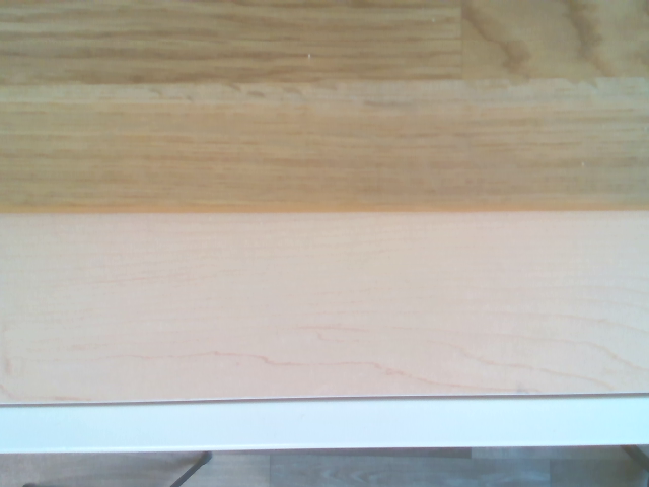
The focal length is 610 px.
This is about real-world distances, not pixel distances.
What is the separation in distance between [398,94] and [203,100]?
0.08 metres

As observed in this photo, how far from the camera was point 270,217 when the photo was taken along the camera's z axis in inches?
9.48

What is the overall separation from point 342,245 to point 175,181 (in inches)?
2.75

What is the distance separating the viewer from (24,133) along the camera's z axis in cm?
24.4

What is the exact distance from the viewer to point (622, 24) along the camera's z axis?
0.24 m

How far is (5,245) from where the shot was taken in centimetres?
24.3

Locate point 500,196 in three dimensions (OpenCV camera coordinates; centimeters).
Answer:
(6.8, -1.7, 24.0)

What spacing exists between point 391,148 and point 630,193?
0.09 m

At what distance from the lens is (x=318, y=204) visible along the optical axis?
0.24 meters

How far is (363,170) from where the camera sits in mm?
240

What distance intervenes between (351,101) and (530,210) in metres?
0.08

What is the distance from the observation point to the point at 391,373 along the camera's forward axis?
0.24 metres

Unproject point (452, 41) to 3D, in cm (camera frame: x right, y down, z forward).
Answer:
(4.9, -7.7, 24.0)

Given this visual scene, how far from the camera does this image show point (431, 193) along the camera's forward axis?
0.24 meters

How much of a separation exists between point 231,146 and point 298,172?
28 millimetres

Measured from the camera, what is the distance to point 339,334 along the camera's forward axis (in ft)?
0.79

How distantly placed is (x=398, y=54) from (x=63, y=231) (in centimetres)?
14.8

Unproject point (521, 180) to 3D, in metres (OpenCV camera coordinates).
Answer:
(0.076, -0.023, 0.240)
